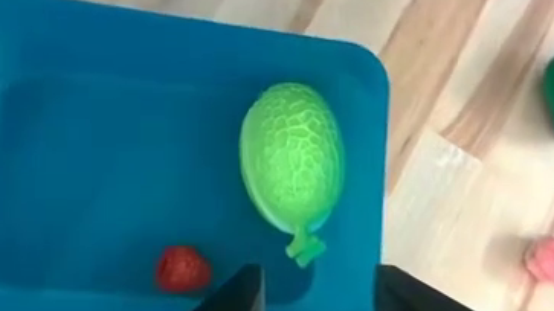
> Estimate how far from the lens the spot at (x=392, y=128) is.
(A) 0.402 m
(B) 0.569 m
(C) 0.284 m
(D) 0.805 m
(C)
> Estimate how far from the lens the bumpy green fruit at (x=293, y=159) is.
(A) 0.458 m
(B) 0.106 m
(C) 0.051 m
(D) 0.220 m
(D)
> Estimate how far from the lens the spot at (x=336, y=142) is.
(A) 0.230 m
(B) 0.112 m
(A)
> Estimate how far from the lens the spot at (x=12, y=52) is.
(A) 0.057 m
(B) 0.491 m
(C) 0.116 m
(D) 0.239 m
(D)
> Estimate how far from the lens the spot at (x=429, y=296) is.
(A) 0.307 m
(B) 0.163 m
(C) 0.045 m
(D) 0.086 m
(D)
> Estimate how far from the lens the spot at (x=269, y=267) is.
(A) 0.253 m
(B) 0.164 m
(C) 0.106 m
(A)
